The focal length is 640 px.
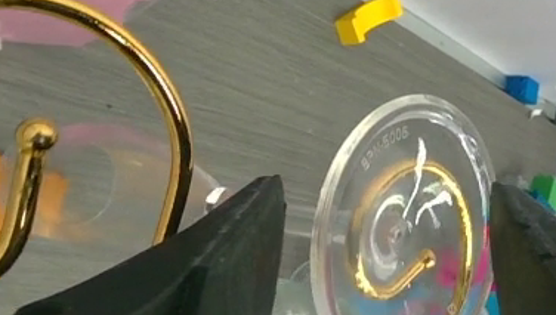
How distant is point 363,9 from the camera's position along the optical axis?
0.623m

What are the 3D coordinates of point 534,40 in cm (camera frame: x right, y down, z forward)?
(30.5, -13.9, 71.6)

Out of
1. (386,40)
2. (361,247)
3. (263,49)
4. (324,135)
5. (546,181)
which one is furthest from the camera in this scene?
(546,181)

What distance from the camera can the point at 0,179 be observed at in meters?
0.417

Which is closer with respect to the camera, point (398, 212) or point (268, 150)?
point (398, 212)

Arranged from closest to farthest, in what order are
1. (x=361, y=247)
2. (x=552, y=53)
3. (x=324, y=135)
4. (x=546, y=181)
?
1. (x=361, y=247)
2. (x=324, y=135)
3. (x=552, y=53)
4. (x=546, y=181)

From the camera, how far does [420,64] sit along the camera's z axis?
713 mm

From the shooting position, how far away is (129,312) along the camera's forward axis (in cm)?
7.5

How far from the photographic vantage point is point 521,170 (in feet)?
2.900

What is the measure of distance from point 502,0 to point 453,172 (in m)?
0.520

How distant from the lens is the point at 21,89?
1.439 ft

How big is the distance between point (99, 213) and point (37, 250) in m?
0.045

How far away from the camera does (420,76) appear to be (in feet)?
2.344

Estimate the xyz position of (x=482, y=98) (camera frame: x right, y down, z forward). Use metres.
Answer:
(0.268, -0.077, 0.805)

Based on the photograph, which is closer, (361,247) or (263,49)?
(361,247)

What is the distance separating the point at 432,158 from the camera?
17.0 centimetres

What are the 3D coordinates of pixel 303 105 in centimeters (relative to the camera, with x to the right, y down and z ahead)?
(2.6, -4.8, 59.8)

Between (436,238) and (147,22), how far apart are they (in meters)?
0.370

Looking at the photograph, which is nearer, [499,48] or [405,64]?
[405,64]

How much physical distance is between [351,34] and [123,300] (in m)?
0.559

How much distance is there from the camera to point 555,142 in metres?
0.957

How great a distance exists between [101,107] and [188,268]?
1.307 feet

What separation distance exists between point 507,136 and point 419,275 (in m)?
0.748
